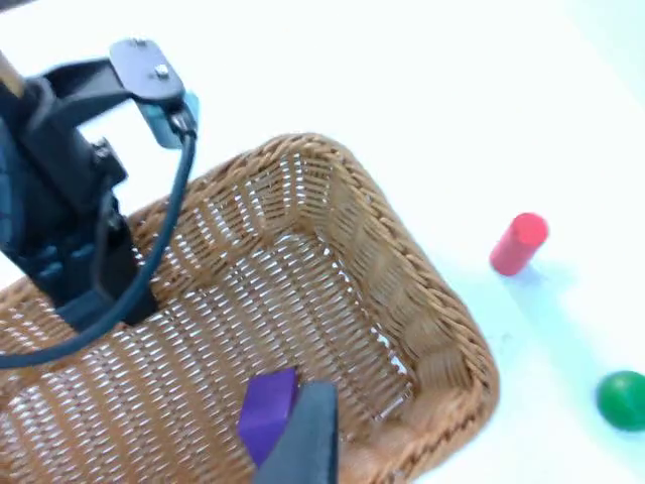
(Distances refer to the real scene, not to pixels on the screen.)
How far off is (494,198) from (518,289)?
88 mm

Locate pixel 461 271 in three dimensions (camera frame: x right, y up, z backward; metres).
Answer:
(0.118, -0.010, -0.518)

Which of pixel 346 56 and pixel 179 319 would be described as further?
pixel 346 56

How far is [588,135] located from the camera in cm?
57.6

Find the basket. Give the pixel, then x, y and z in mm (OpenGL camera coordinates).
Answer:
(443, 324), at (72, -38, -362)

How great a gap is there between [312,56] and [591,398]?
39.8 centimetres

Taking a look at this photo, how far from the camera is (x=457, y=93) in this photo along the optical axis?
1.947 ft

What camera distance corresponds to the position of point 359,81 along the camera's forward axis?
59.8 cm

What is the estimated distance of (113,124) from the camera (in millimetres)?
573

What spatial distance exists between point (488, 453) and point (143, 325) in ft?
0.932

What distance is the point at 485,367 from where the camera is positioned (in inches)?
13.37

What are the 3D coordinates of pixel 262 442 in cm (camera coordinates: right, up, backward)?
(-4.0, -12.3, -41.5)

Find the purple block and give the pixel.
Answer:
[268, 409]

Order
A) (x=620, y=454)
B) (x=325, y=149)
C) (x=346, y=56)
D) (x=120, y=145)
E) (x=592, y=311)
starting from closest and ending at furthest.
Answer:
(x=325, y=149) < (x=620, y=454) < (x=592, y=311) < (x=120, y=145) < (x=346, y=56)

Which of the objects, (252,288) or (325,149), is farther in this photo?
(252,288)

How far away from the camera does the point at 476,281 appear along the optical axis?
515 millimetres

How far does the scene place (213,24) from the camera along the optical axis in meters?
0.623

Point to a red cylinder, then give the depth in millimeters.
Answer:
[519,244], 467 millimeters

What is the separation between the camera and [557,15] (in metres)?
0.635

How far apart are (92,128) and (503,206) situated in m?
0.380

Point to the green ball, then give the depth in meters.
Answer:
[621, 396], 0.446 meters
